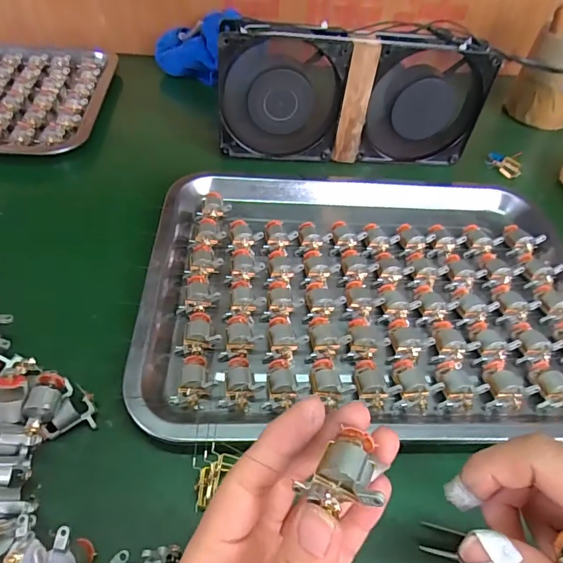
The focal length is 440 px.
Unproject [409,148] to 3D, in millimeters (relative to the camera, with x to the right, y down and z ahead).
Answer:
(140, -145, 481)

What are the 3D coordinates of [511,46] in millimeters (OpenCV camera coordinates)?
(335, -341, 638)

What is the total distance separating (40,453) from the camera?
24.5 cm

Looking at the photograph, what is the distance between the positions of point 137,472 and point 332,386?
12.5 centimetres

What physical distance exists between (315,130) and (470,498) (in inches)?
14.54

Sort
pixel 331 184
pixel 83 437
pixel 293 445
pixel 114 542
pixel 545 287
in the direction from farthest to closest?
pixel 331 184 > pixel 545 287 > pixel 83 437 > pixel 114 542 > pixel 293 445

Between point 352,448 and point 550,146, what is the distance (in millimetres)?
617

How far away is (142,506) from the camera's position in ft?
0.778

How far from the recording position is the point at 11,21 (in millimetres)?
602

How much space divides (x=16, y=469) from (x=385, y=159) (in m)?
0.431

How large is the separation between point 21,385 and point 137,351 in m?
0.066

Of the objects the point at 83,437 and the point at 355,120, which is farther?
the point at 355,120

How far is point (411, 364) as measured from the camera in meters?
0.296

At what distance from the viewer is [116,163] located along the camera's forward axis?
467mm

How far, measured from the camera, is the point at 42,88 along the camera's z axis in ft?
1.695

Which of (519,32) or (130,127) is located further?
(519,32)

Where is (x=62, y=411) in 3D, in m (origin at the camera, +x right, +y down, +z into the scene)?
(-0.126, 0.074, 0.252)

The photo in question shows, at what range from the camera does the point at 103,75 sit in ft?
1.794

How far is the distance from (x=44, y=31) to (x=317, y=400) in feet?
2.235

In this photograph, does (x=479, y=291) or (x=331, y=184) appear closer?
(x=479, y=291)

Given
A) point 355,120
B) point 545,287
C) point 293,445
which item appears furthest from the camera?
point 355,120

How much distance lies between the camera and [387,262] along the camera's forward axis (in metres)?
0.364

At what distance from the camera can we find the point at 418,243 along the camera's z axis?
379 millimetres
